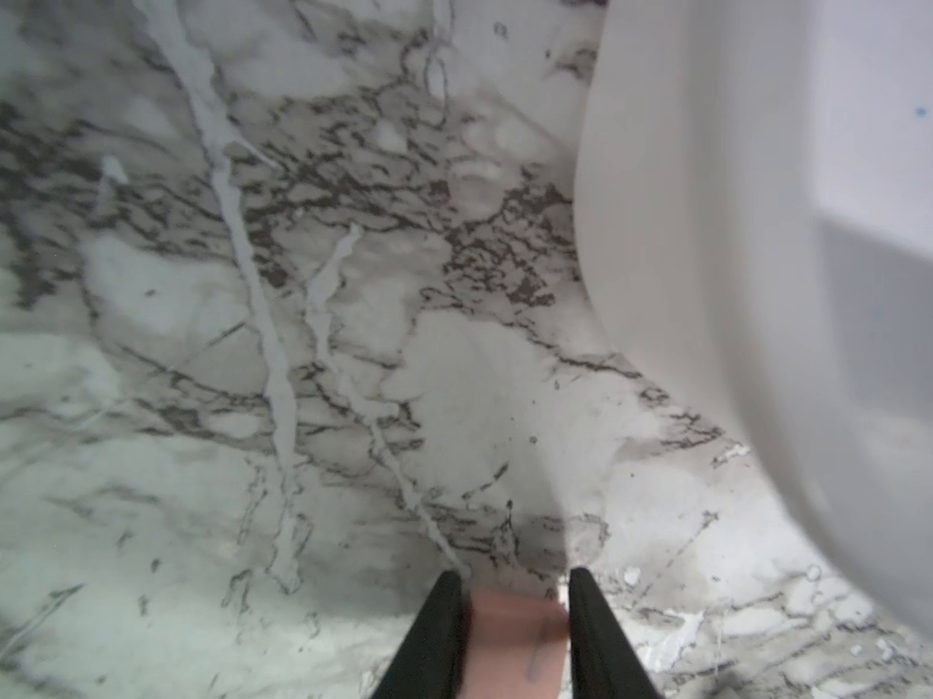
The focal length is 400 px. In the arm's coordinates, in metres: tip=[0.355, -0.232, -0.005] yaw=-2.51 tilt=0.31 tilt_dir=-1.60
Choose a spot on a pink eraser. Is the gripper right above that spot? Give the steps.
Pink eraser: pixel (503, 683)
Going straight down, the gripper lands at: (507, 585)
Offset right in the picture ~ -0.005 m
Offset up in the picture ~ -0.001 m
Picture right, in the arm's axes = (cos(yaw), sin(yaw)) = (cos(-2.51), sin(-2.51)) = (-0.807, -0.590)
Picture up, in the arm's axes = (-sin(yaw), cos(yaw)) = (0.590, -0.807)
Move = offset right * picture right + offset up * picture up = -0.005 * (-0.807, -0.590) + (-0.001) * (0.590, -0.807) = (0.003, 0.004) m
Target = tip + move = (0.355, -0.232) + (0.003, 0.004) = (0.358, -0.228) m
Length of the move = sqrt(0.003**2 + 0.004**2) = 0.005 m
Lined up (within 0.02 m)? 0.005 < 0.02, so yes
